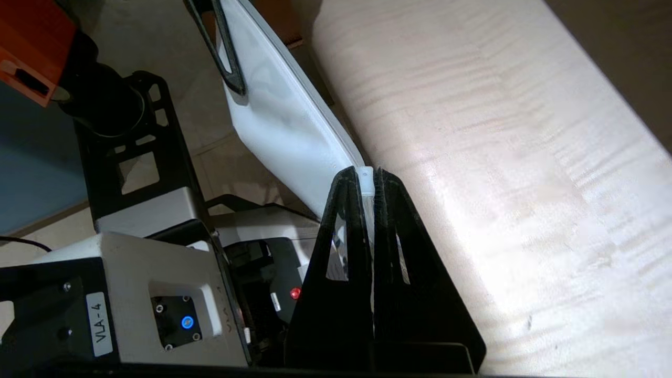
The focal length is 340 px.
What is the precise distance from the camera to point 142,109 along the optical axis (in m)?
0.520

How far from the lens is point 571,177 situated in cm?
27.1

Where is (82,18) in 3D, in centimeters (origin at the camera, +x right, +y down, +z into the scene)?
(-111.0, -74.2, 145.8)

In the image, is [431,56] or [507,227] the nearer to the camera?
[507,227]

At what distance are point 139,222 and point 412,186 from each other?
1.304 feet

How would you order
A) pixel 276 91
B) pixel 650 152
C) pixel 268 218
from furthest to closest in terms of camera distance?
pixel 268 218 > pixel 650 152 > pixel 276 91

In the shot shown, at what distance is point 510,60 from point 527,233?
0.159m

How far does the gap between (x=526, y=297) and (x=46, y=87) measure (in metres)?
0.540

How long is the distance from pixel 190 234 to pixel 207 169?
0.744 m

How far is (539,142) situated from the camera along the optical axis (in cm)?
28.1

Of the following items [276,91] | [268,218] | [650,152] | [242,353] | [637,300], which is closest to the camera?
[276,91]

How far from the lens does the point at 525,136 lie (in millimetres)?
284

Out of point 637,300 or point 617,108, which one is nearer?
point 637,300

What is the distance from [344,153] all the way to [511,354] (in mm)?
214

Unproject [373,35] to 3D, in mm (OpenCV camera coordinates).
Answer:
(35, -148, 326)

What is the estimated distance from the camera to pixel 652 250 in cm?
25.0

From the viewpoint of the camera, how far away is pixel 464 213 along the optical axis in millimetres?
271

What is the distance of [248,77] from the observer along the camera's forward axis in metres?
0.167

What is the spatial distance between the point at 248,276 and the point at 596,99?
75.4cm

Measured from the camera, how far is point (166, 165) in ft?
1.676

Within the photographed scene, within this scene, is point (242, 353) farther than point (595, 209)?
Yes

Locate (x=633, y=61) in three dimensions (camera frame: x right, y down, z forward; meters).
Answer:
(0.262, -0.112, 0.294)

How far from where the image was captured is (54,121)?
35.60 inches
